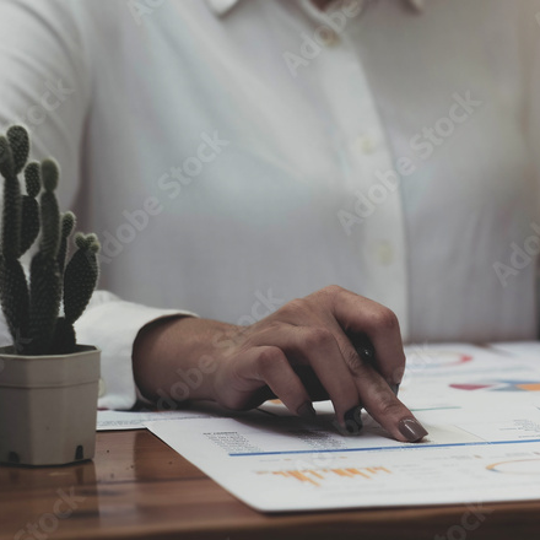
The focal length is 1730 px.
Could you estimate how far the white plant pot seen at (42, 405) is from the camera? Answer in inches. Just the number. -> 37.5
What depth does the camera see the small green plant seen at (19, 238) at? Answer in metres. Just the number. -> 0.943
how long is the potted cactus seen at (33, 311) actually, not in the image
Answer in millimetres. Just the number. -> 186
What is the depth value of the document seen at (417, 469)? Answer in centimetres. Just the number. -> 93.0
